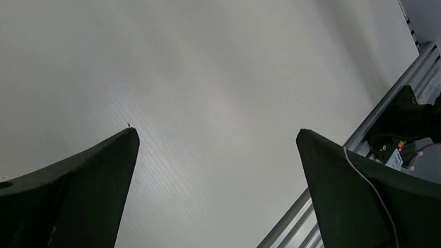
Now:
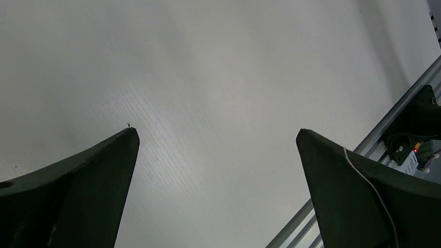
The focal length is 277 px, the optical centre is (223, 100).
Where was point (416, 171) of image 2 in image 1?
[401, 169]
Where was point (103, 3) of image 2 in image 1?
[87, 18]
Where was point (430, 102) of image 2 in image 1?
[410, 101]
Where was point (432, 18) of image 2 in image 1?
[408, 21]
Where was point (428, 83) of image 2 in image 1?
[408, 83]
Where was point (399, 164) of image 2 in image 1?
[384, 163]
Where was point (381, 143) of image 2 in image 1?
[365, 143]
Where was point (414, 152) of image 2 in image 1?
[398, 150]
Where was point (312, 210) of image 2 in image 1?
[300, 210]
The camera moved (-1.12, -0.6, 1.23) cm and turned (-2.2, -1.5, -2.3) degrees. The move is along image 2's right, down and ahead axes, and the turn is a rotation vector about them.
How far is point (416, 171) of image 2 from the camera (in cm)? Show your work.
In image 1: (401, 169)
Lens distortion: small
Without the rotation = (401, 169) rotated by (2.2, 1.5, 2.3) degrees = (407, 166)
Shift in x = 407 - 416 = -9 px, too small to triangulate
Depth by eye ~ 54.1 cm
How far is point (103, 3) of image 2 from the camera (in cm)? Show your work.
In image 1: (87, 18)
Lens distortion: small
Without the rotation = (87, 18) rotated by (2.2, 1.5, 2.3) degrees = (98, 2)
Shift in x = 98 - 103 = -5 px, too small to triangulate
Depth by eye ~ 26.7 cm
